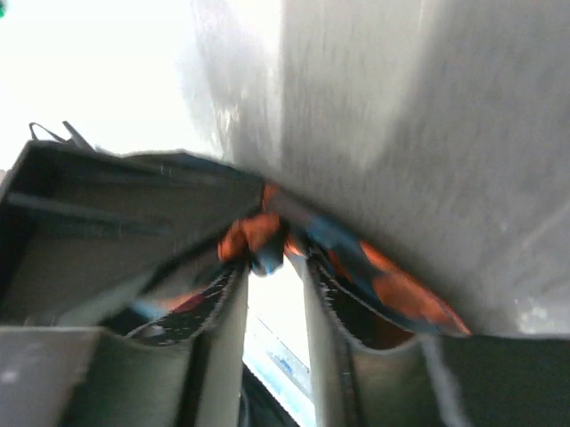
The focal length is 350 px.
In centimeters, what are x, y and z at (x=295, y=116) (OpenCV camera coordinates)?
(0.3, -2.9, 9.9)

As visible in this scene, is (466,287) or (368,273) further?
(368,273)

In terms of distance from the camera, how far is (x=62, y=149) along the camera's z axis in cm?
12.0

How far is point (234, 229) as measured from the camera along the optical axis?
0.392 feet

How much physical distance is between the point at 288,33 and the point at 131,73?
13.2cm

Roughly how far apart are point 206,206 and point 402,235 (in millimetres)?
64

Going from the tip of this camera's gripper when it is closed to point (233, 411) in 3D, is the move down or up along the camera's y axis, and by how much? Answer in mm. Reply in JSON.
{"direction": "down", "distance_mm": 32}

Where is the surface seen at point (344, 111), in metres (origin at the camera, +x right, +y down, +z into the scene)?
(0.014, -0.025, 0.084)

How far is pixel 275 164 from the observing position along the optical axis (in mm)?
125

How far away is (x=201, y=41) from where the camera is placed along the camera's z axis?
111 millimetres

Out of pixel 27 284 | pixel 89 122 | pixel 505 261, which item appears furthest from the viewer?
pixel 89 122

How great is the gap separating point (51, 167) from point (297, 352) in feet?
0.854

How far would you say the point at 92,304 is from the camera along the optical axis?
0.335 ft

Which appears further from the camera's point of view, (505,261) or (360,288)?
(360,288)

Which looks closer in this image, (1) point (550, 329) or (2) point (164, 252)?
(1) point (550, 329)

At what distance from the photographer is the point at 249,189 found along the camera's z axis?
0.125 metres

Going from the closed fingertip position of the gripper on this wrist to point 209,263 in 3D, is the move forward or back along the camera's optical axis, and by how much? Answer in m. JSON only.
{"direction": "back", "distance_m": 0.030}

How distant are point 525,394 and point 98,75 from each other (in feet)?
0.900

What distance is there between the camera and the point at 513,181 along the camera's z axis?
0.063 meters

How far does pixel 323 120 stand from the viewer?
0.300 ft

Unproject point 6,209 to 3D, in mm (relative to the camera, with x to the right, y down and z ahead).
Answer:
(-86, -2, 106)

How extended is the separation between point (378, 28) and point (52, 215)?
0.110 metres

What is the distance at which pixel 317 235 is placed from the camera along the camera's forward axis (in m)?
0.119

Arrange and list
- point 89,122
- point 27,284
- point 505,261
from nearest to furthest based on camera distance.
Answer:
1. point 505,261
2. point 27,284
3. point 89,122

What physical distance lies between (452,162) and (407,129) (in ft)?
0.038

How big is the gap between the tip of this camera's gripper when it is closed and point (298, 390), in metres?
0.351

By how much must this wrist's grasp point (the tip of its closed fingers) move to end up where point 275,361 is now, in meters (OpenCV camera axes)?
(-0.007, 0.155, 0.270)
